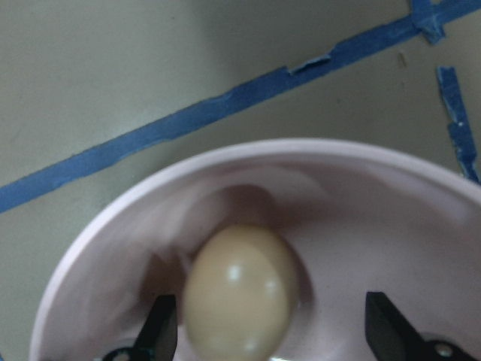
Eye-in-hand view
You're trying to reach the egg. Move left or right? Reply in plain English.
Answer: That's left.
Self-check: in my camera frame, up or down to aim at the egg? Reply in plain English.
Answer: Head up to aim at the egg.
